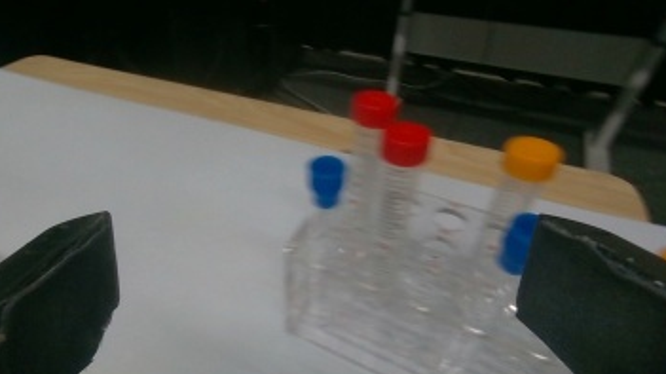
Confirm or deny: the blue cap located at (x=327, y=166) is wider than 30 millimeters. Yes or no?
No.
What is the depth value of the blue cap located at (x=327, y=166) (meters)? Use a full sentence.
Looking through the camera, the blue cap located at (x=327, y=166) is about 0.17 meters away.
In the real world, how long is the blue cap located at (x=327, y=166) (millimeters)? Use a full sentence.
Measured end to end, the blue cap located at (x=327, y=166) is approximately 22 millimeters.
